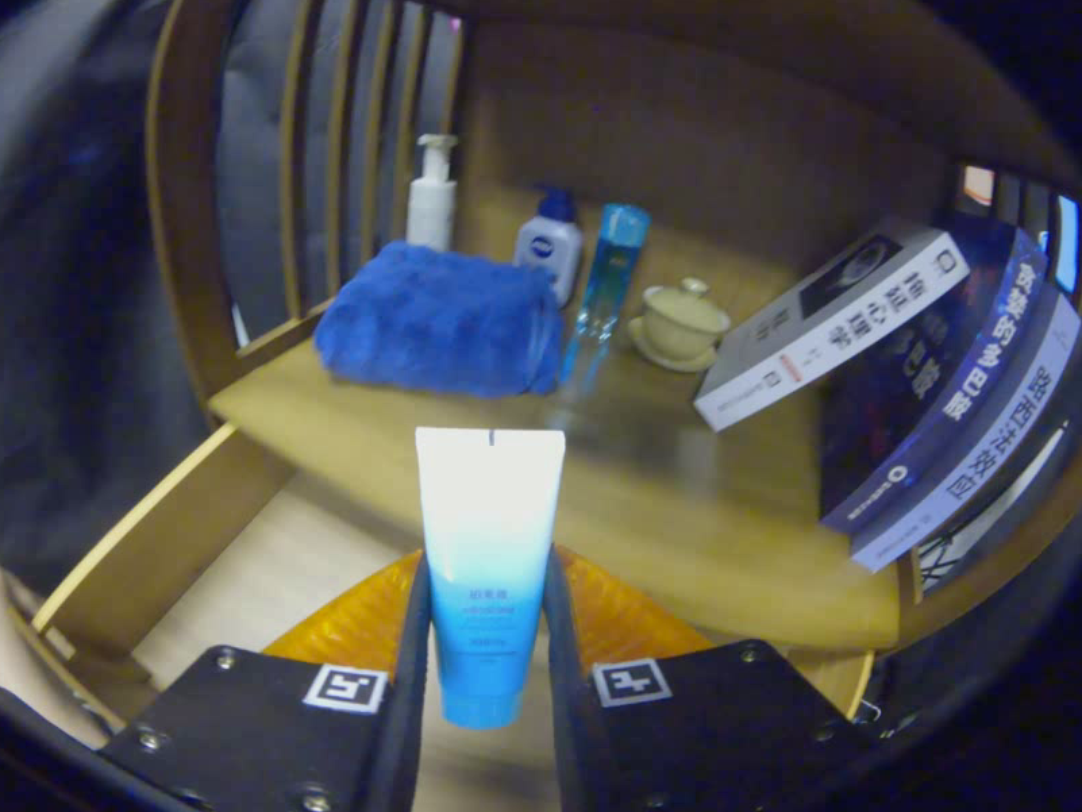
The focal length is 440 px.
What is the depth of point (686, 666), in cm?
6.2
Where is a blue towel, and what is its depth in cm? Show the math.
Pixel: (441, 320)
Edges: (329, 305), (561, 335)
Span in pixels = sqrt((561 - 329)^2 + (335 - 305)^2) = 234 px
True span ≈ 15.5 cm
Distance from the camera = focal length * true span / span in pixels = 440 * 15.5 / 234 = 29.1 cm
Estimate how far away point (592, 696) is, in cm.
5.9
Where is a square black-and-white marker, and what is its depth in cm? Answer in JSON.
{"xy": [626, 682], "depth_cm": 6.0}
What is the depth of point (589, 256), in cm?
41.8
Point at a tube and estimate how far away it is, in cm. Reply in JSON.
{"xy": [488, 469], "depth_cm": 11.3}
